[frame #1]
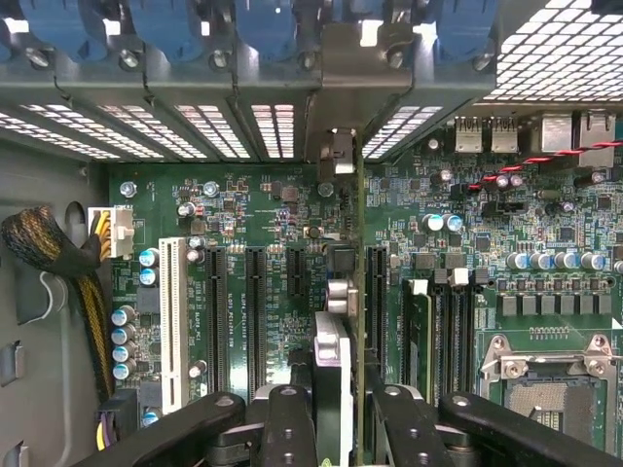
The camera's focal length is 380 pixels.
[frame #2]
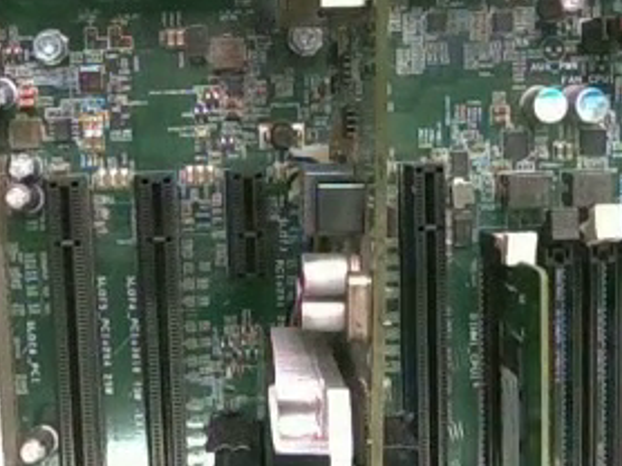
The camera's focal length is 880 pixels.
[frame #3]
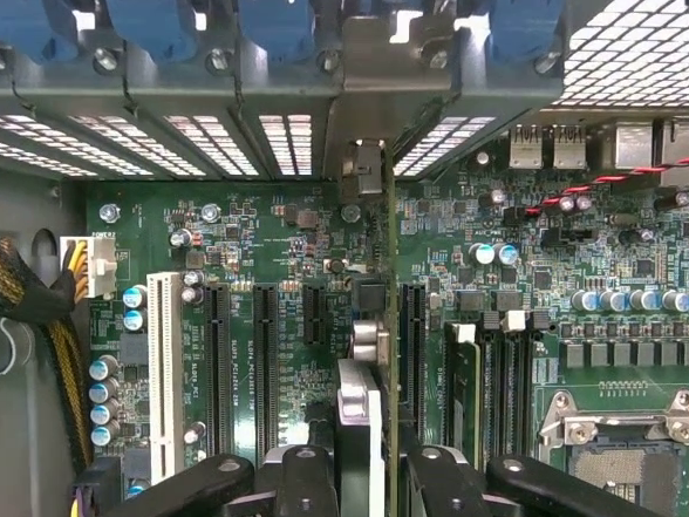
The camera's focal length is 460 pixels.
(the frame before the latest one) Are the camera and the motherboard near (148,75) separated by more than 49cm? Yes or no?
No.
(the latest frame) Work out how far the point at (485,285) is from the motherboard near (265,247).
Approximately 9.5cm.
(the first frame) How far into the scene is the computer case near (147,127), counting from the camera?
Approximately 12.4cm.
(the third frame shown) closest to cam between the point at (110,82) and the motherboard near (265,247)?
The point at (110,82).
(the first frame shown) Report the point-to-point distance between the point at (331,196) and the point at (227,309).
Approximately 7.9cm.
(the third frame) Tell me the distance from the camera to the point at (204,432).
Approximately 19.1cm.
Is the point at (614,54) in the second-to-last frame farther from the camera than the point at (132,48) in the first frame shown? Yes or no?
Yes.
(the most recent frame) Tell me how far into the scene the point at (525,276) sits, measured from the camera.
Approximately 20.0cm.
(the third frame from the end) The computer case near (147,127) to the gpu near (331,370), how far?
Approximately 9.8cm.
